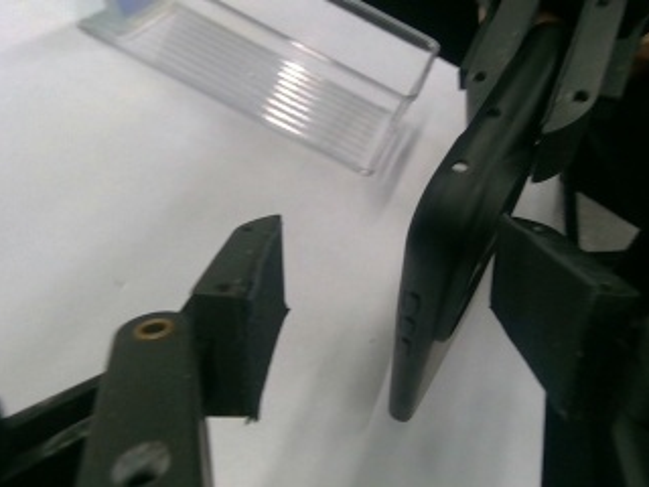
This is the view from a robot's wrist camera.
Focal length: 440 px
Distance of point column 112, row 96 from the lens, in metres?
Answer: approx. 0.307 metres
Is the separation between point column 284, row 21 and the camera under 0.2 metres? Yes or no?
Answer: no
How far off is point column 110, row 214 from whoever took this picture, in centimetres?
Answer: approx. 25.5 centimetres
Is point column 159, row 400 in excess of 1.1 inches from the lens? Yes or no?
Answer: yes
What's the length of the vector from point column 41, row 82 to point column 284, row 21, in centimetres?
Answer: approx. 22.5 centimetres
